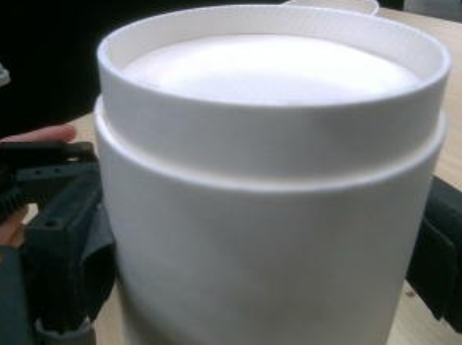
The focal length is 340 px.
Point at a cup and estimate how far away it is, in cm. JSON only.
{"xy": [268, 117], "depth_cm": 4.2}
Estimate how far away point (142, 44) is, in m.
0.078
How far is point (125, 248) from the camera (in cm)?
6.5
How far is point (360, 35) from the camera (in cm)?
8.1
